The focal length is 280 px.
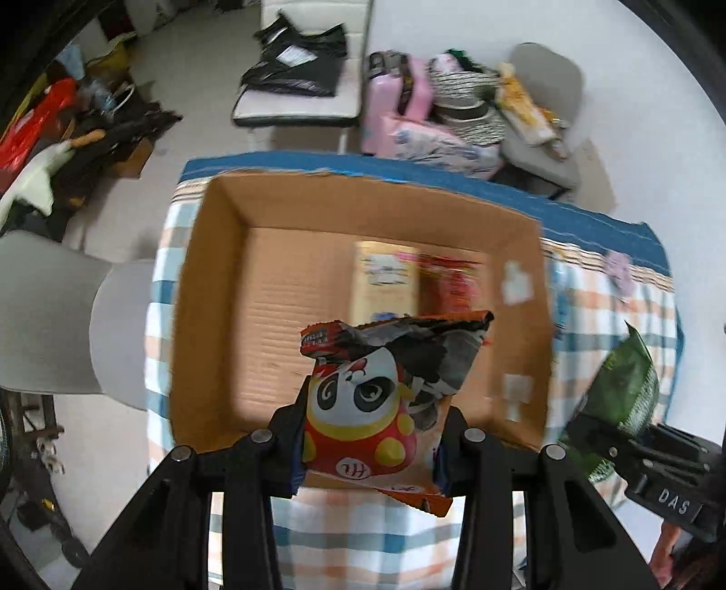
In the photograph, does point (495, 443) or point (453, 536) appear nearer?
point (495, 443)

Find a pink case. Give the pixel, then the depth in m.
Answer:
(395,91), 0.731 m

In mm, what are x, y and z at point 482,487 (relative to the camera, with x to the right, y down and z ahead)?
(28, 43, 53)

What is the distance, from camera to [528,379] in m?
0.253

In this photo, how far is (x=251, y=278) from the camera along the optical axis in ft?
0.976

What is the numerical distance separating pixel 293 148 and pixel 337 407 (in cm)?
136.2

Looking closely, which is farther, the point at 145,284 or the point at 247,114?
the point at 247,114

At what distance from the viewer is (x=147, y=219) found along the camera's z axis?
0.995m

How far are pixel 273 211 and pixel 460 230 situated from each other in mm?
210

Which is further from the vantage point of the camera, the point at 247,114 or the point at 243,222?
the point at 247,114

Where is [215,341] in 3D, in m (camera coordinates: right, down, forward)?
(-0.156, 0.033, 0.256)

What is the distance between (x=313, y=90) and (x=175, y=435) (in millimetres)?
969

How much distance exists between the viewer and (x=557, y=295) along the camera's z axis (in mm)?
344

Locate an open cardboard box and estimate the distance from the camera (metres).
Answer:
(218, 272), 0.253 metres

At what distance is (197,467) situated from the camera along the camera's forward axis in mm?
60

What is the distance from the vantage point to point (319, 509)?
261mm

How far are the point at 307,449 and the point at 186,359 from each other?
0.586 feet

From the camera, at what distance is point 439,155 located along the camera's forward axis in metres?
0.912

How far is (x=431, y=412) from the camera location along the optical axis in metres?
0.081
